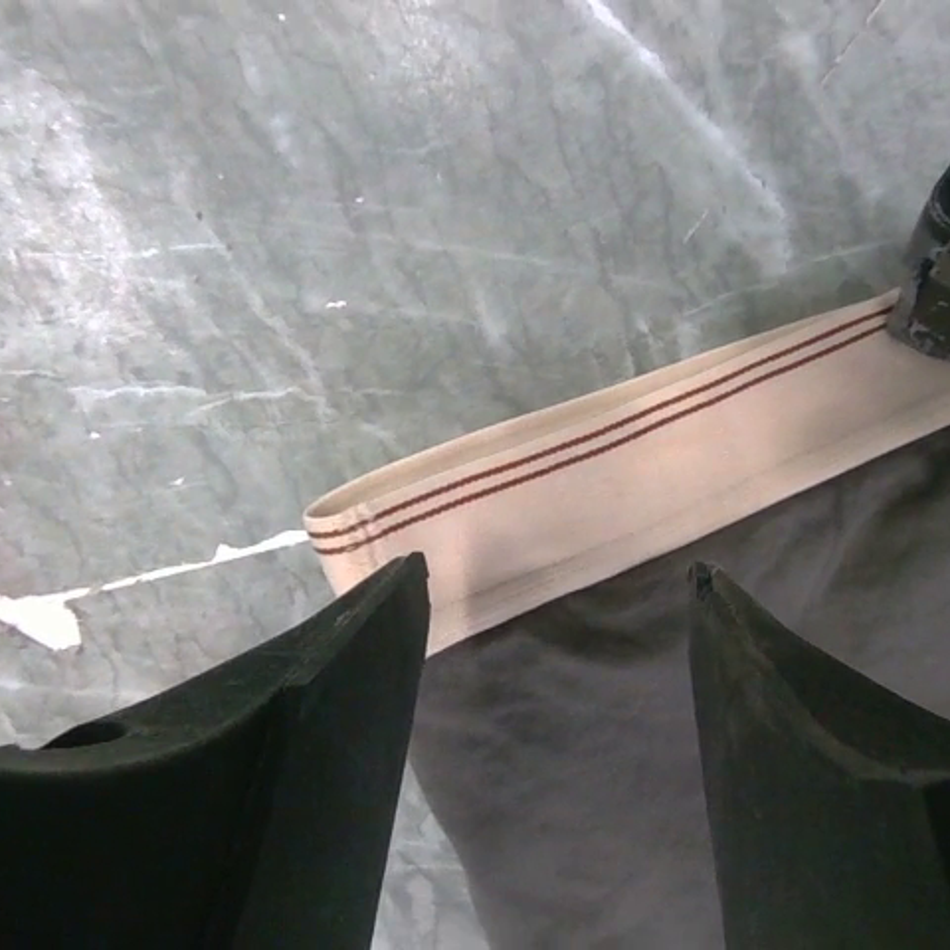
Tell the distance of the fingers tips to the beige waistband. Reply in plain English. The beige waistband lies roughly 47 millimetres from the fingertips.
